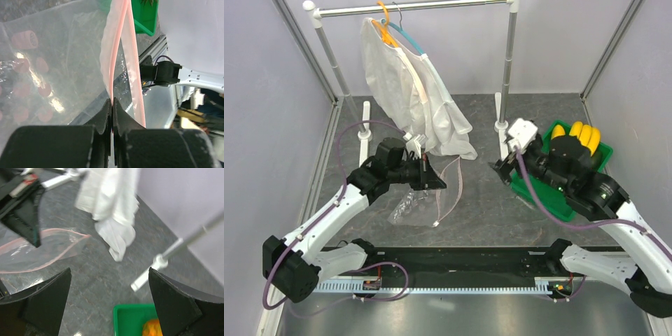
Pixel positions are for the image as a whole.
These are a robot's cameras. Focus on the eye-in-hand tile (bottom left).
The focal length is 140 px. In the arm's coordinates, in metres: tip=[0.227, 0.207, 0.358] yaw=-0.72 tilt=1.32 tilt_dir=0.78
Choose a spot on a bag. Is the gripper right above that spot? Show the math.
Bag: at (21, 252)
Going straight down, the gripper lands at: (82, 302)
Error right in the picture ≈ -0.220 m
Error up in the picture ≈ 0.151 m
Picture right, in the arm's axes = (cos(yaw), sin(yaw)) = (cos(-0.72), sin(-0.72)) = (0.752, -0.659)
Picture up, in the arm's axes = (-sin(yaw), cos(yaw)) = (0.659, 0.752)
Move = error right × picture right + error up × picture up = -0.220 × (0.752, -0.659) + 0.151 × (0.659, 0.752) = (-0.066, 0.259) m
New position = tip + move = (0.227, 0.207) + (-0.066, 0.259) = (0.161, 0.466) m
Distance to move = √((-0.066)² + 0.259²) = 0.267 m
Lined up (within 0.02 m)? 0.267 ≥ 0.02, so no
